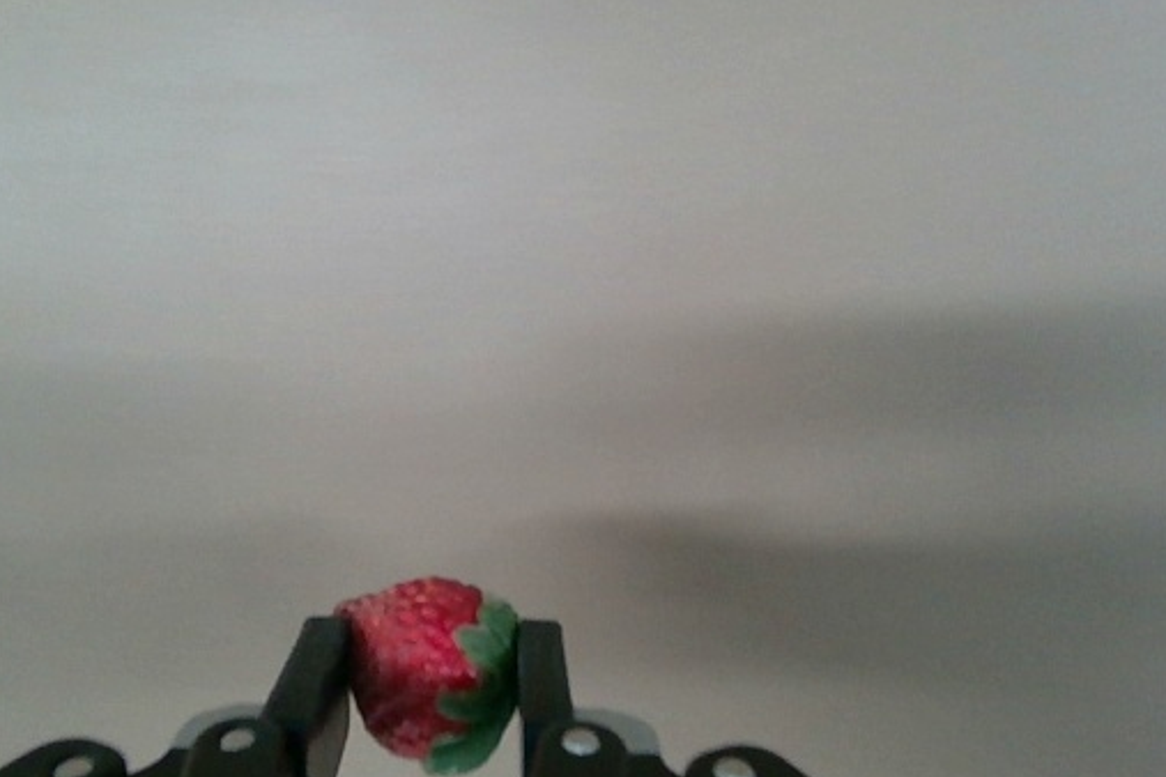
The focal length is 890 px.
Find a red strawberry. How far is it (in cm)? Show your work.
Position in the image: (431, 637)
Edge pixels: (419, 581), (459, 770)
Size in pixels = sqrt((459 - 419)^2 + (770 - 581)^2) = 193 px
Real size: about 3.1 cm
Depth = focal length * real size / size in pixels = 890 * 3.1 / 193 = 14.3 cm
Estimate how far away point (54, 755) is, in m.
0.111
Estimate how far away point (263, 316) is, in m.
0.268
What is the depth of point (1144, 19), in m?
0.212
